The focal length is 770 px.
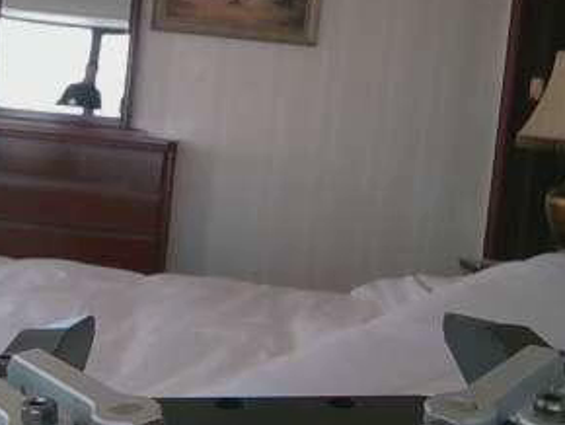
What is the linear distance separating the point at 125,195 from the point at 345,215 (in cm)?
111.5

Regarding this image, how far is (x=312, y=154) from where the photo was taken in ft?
11.979

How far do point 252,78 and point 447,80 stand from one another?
932 millimetres

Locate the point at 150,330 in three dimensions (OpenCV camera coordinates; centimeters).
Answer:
(-21.4, 18.9, 124.8)

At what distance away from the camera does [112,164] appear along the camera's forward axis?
308.5cm

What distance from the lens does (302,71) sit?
359.6 centimetres

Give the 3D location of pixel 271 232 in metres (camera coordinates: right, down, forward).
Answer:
(-0.057, 0.092, 3.670)

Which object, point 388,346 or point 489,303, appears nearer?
point 388,346

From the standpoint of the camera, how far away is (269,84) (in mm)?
3583

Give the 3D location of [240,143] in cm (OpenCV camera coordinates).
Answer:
(-20.2, -32.8, 360.0)

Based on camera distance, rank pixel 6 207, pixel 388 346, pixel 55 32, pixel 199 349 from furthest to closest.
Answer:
pixel 55 32
pixel 6 207
pixel 199 349
pixel 388 346

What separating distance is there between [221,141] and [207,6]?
2.059ft

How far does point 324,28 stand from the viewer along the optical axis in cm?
358.4

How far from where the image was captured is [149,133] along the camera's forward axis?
3.536 metres

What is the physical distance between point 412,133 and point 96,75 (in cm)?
150.8

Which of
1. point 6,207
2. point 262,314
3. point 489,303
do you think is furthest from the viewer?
point 6,207

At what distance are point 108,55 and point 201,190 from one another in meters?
0.757

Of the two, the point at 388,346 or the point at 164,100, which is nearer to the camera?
the point at 388,346

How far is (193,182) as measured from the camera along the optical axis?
3.592 metres

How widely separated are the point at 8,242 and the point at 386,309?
194.2cm

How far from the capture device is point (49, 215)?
3071mm

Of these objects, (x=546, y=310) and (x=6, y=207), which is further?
(x=6, y=207)

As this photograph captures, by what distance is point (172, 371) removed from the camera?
1.080 meters
